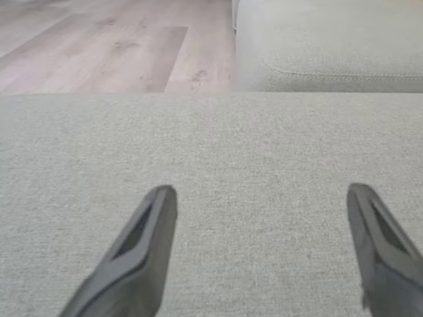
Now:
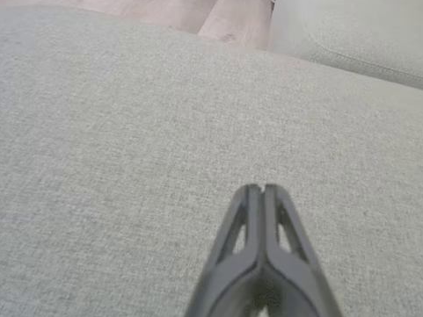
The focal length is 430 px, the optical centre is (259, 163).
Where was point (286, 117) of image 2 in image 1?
[223, 165]
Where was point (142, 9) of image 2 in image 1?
[110, 67]
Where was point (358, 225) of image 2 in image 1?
[302, 271]
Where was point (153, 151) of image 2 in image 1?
[80, 241]
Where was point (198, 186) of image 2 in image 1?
hidden
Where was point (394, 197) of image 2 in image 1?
[341, 228]
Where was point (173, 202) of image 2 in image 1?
hidden
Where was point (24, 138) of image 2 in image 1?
out of view
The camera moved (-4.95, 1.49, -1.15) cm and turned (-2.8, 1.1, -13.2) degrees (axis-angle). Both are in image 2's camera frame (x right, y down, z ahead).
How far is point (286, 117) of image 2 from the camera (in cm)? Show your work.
Match in image 1: (223, 165)
Lens distortion: small
Without the rotation = (223, 165) rotated by (2.8, -1.1, 13.2) degrees = (218, 135)
Shift in x = 218 - 286 = -68 px
Pixels from centre = 218 - 259 = -41 px
Depth = (focal length * move right - pixels from centre * move ahead) / shift = (430 * (-4.95) - (-41) * (-1.15)) / (-68) = (-2128.5 - 47.15) / (-68) = -2175.65 / (-68) = 32.0 cm
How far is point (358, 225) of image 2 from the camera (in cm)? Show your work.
Match in image 1: (302, 271)
Lens distortion: small
Without the rotation = (302, 271) rotated by (2.8, -1.1, 13.2) degrees = (270, 255)
Shift in x = 270 - 358 = -88 px
Pixels from centre = 270 - 259 = 11 px
Depth = (focal length * move right - pixels from centre * move ahead) / shift = (430 * (-4.95) - 11 * (-1.15)) / (-88) = (-2128.5 - (-12.65)) / (-88) = -2115.85 / (-88) = 24.0 cm
